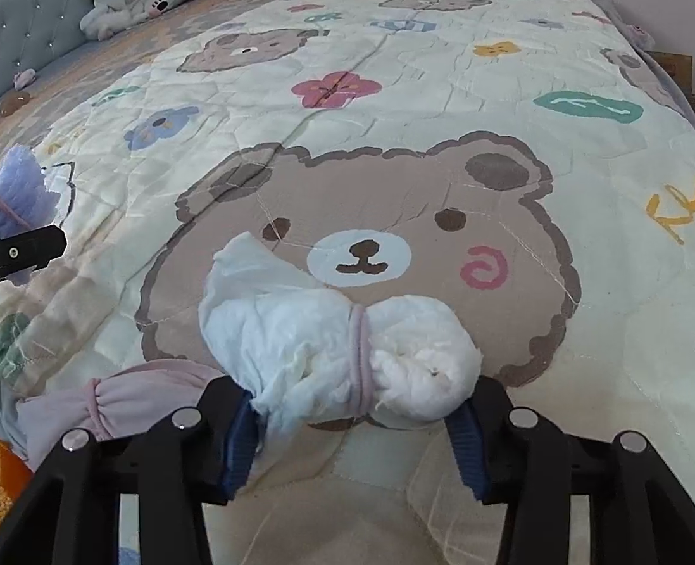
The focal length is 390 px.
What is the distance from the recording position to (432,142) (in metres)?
0.24

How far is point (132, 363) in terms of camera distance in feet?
0.52

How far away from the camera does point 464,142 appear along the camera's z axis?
0.768ft

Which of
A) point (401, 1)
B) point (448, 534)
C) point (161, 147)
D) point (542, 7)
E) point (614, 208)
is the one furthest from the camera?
point (401, 1)

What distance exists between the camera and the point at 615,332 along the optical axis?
13.4 cm

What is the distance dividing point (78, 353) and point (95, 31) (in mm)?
1930

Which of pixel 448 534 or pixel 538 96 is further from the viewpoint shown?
pixel 538 96

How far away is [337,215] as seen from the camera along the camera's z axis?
0.20 m

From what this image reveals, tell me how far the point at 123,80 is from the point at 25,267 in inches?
21.44

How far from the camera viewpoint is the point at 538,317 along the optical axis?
0.14 metres

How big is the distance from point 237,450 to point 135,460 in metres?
0.02

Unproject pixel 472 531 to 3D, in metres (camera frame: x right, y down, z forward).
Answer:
(0.038, 0.078, 0.098)

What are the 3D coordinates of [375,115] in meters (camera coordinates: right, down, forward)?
(0.021, -0.127, 0.277)

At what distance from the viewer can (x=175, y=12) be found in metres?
1.27

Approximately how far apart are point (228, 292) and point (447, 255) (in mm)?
102

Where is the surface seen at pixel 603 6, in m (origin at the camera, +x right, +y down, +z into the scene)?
(0.625, -0.649, 0.606)

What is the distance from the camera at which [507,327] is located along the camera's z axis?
144 mm

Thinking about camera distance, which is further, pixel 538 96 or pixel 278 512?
pixel 538 96

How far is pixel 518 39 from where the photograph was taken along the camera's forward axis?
15.46 inches

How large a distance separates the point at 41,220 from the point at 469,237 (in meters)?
0.23

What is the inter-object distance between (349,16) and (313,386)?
27.52 inches

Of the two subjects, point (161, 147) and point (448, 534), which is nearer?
point (448, 534)

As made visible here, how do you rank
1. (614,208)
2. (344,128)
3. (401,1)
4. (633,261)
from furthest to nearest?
(401,1) → (344,128) → (614,208) → (633,261)
